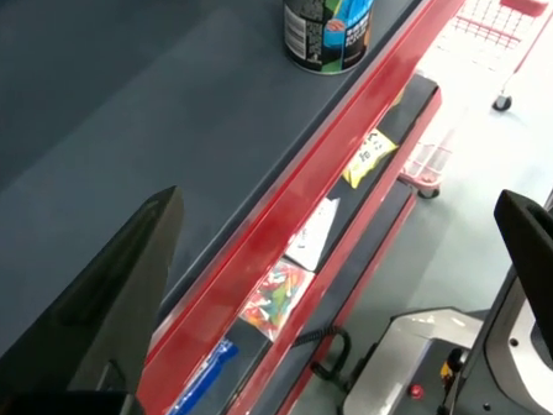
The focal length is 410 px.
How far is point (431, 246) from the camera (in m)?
1.27
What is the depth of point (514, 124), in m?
1.49
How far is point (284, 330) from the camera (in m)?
0.62
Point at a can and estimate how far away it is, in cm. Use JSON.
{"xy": [327, 15], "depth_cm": 27.5}
